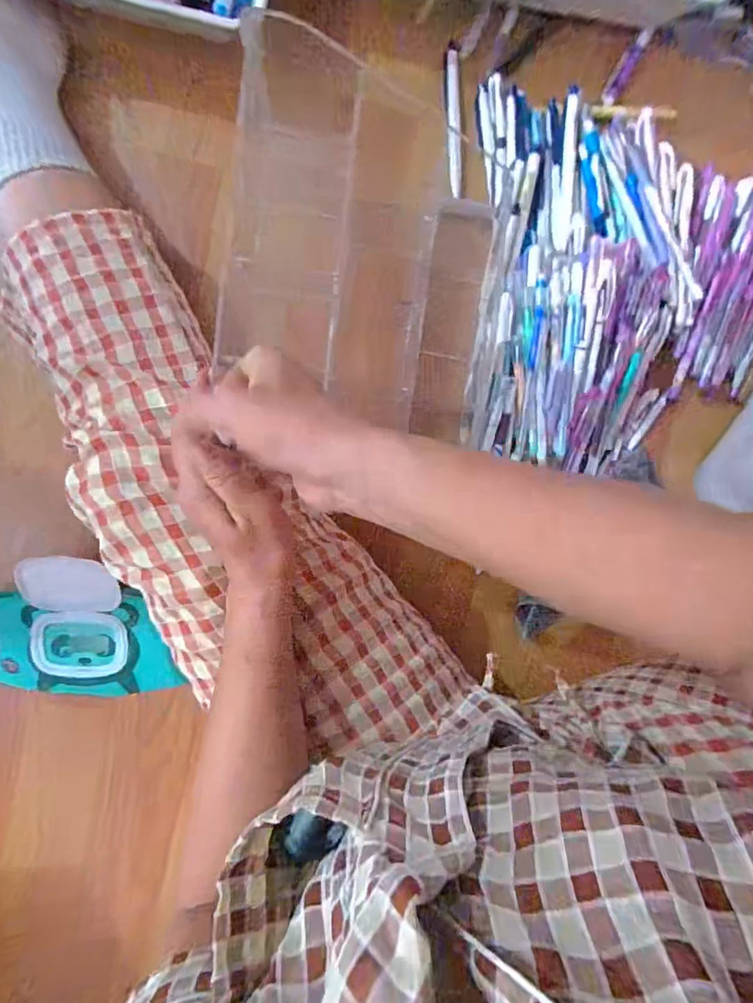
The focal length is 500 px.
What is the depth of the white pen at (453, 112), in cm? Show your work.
Edge pixels: (451, 43), (455, 199)
Real span across the line of sight ~ 14.7 cm
Span in the image = sqrt((455 - 451)**2 + (199 - 43)**2) = 156 px
Depth = focal length * real span / span in the image = 500 * 14.7 / 156 = 47.1 cm
